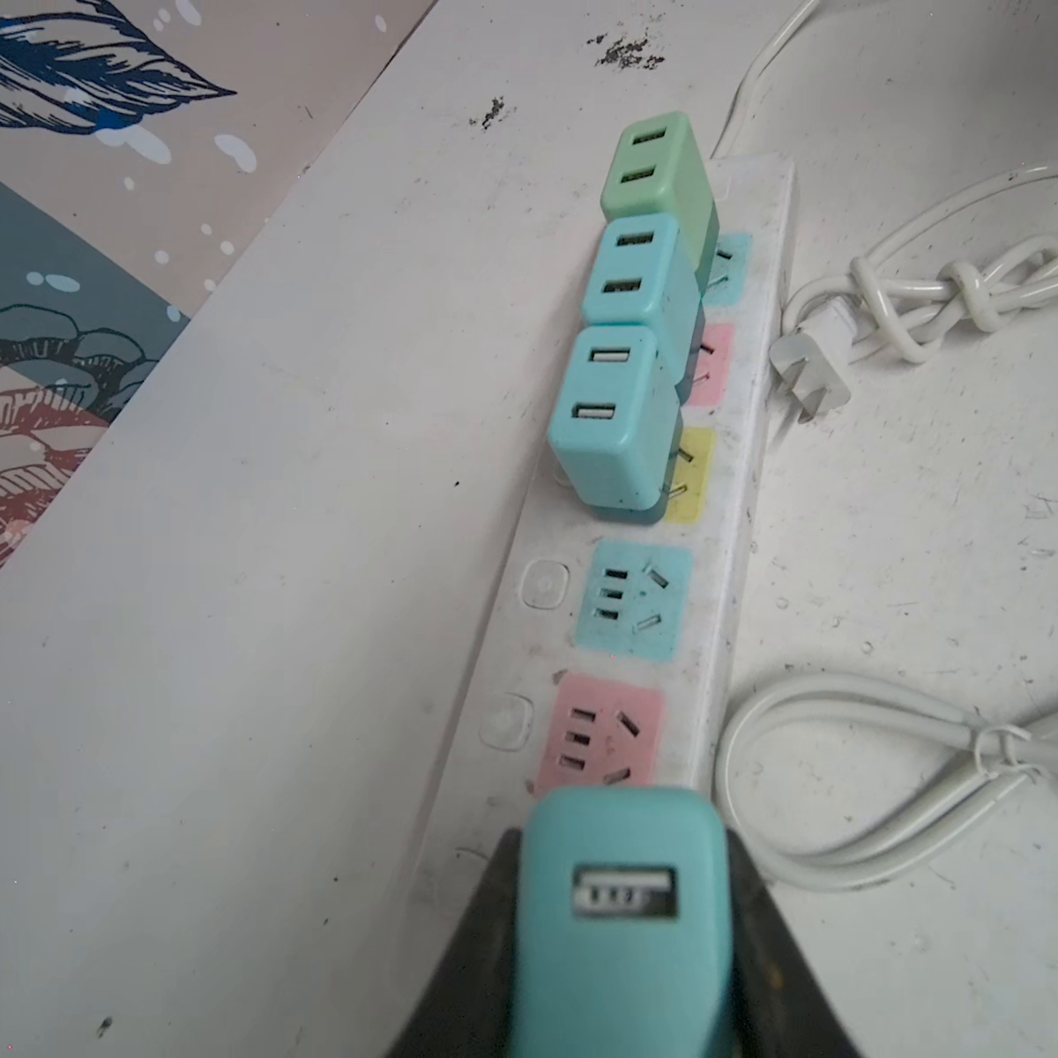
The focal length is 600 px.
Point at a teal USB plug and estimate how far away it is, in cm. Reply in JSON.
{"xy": [613, 988], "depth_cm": 6.7}
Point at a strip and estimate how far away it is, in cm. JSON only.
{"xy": [739, 513], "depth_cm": 19.0}
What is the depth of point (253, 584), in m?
0.283
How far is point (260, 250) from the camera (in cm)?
40.8
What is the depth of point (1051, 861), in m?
0.154
